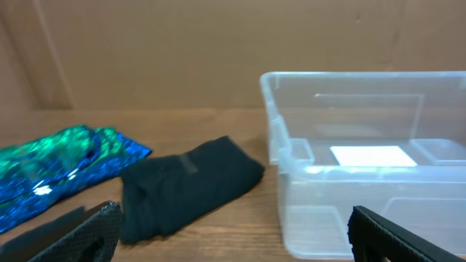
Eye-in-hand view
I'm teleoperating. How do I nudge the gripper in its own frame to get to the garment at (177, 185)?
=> left: 76 mm; down: 133 mm; forward: 183 mm
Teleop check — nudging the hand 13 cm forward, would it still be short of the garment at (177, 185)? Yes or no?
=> yes
